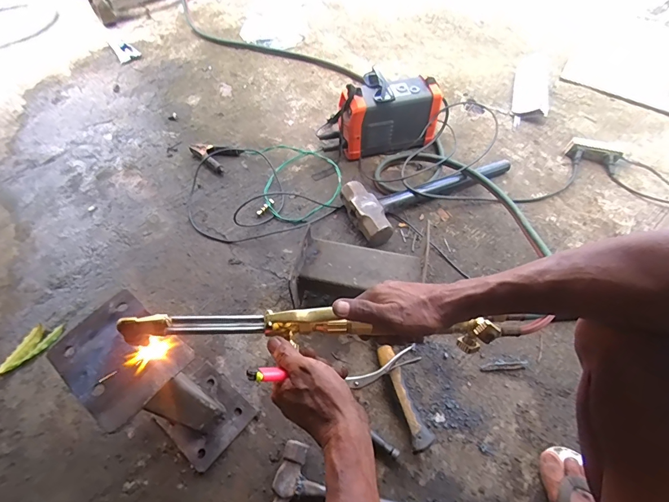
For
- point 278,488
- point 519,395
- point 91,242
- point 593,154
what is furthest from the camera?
point 593,154

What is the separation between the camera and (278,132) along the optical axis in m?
1.094

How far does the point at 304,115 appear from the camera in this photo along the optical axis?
3.716 ft

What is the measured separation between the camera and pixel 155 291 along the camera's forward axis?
821 mm

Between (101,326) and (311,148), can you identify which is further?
(311,148)

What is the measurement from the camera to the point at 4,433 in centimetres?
67.1

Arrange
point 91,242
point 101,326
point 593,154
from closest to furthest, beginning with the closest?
point 101,326, point 91,242, point 593,154

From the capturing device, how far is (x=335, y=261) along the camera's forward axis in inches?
29.02

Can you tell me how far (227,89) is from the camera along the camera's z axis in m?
1.204

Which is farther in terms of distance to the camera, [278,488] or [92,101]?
[92,101]

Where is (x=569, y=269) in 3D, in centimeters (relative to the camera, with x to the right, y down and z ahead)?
(21.3, 1.7, 35.0)

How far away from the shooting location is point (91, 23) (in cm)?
142.8

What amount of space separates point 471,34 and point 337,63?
54.3cm

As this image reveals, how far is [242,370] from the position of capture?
2.347 feet

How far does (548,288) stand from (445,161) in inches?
25.78

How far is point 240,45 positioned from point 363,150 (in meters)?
0.680

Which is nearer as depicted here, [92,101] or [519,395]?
[519,395]

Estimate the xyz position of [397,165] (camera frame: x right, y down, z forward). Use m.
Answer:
(0.165, -0.223, 1.007)

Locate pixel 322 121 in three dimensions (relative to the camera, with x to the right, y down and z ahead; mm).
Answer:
(-35, -371, 1106)

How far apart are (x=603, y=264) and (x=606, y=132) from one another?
40.20 inches

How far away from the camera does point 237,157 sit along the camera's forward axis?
1032 mm

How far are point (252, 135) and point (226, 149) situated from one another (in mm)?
103

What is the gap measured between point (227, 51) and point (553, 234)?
3.821 feet
